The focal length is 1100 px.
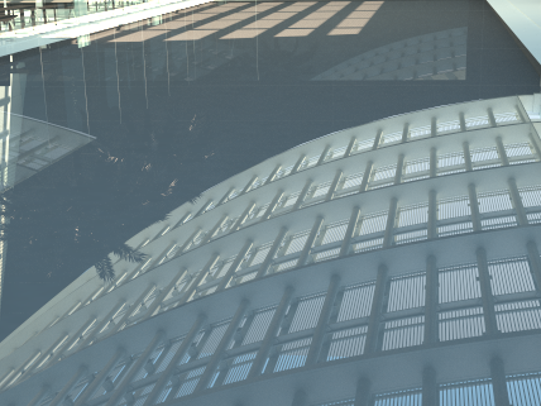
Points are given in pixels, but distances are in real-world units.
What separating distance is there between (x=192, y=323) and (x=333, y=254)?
138 cm

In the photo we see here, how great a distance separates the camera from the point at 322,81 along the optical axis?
1461 centimetres

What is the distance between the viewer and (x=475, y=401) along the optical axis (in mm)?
4185

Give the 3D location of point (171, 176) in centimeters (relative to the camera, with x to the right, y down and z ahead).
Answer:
(-77, -19, 868)

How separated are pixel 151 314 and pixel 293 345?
846 mm

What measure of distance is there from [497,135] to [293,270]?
15.4ft

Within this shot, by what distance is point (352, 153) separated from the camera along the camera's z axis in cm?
948

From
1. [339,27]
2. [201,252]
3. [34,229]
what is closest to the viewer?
[201,252]

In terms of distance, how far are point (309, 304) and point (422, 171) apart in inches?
136

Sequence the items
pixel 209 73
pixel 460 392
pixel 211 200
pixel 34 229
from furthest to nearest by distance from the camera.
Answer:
pixel 209 73
pixel 211 200
pixel 34 229
pixel 460 392

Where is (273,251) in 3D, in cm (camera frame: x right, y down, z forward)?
(2, 28, 644)

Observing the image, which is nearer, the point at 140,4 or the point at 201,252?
the point at 201,252

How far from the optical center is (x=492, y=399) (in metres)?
4.21

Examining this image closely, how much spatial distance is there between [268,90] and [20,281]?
818 centimetres

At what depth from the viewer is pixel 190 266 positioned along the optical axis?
6165 millimetres

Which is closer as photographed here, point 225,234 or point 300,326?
point 300,326

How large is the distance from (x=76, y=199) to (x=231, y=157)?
1851 mm

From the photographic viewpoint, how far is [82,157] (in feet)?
31.4

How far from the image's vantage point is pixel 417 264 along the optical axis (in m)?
6.08

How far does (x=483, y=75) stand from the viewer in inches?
589

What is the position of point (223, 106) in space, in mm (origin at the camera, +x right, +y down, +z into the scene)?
(-518, -1034, 12469)

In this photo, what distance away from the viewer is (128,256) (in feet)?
21.0
